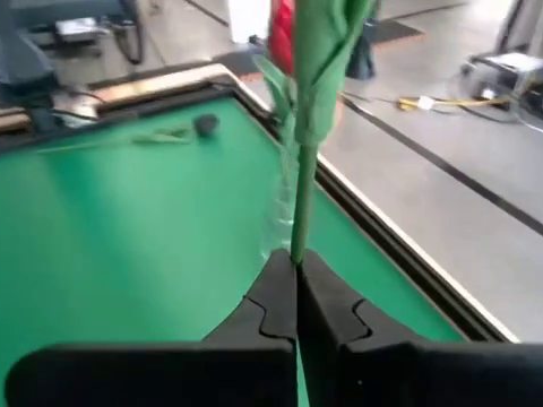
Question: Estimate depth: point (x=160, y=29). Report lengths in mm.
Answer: Roughly 3613 millimetres.

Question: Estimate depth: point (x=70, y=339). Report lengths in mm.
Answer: Roughly 382 millimetres.

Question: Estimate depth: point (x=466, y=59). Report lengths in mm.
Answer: Roughly 3127 millimetres.

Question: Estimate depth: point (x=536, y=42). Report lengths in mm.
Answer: Roughly 2734 millimetres.

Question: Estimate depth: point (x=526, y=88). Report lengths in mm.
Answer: Roughly 2561 millimetres.

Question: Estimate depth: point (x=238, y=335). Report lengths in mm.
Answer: Roughly 59 millimetres.

